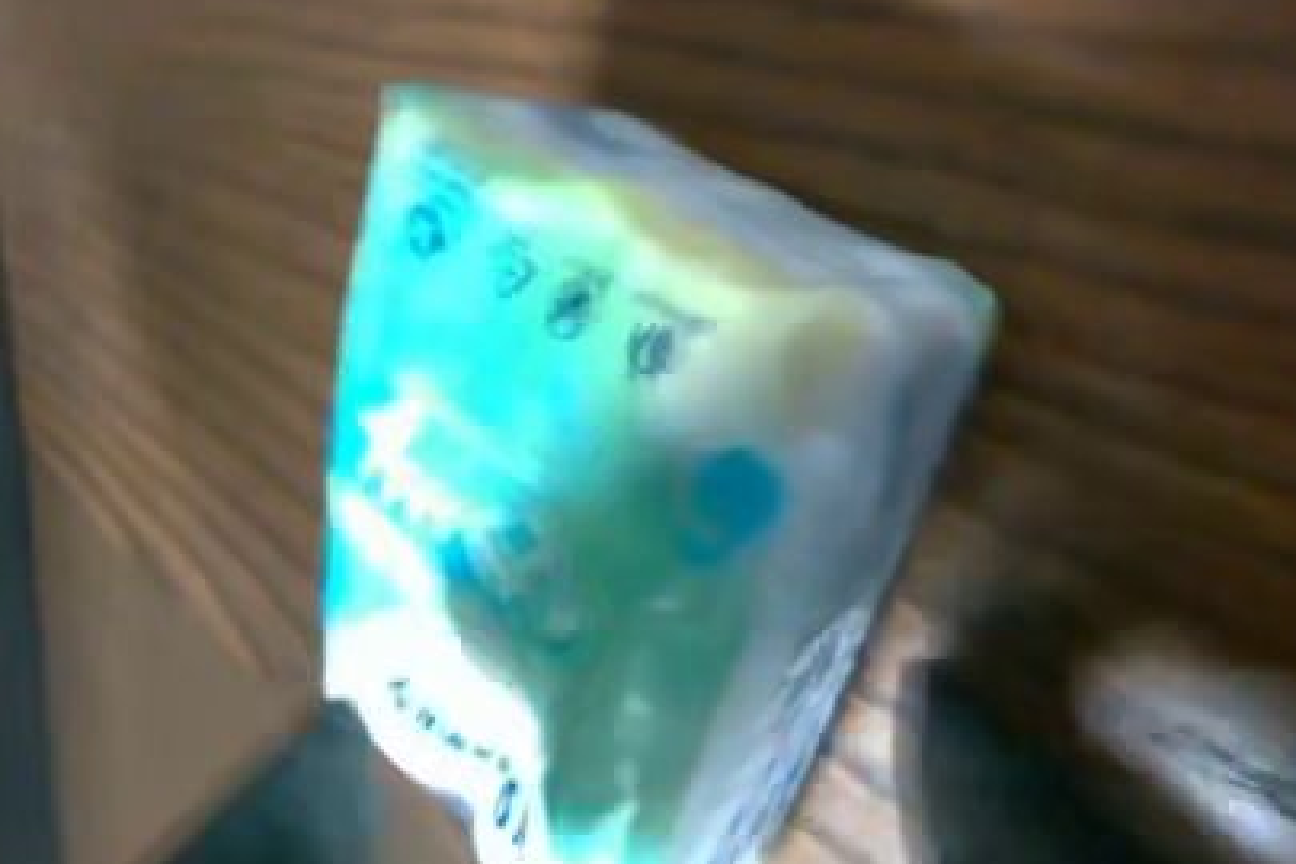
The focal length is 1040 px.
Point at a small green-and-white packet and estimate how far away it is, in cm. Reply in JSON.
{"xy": [616, 516], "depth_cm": 7.8}
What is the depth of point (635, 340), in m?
0.075
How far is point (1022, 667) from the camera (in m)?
0.092
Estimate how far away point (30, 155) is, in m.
0.254
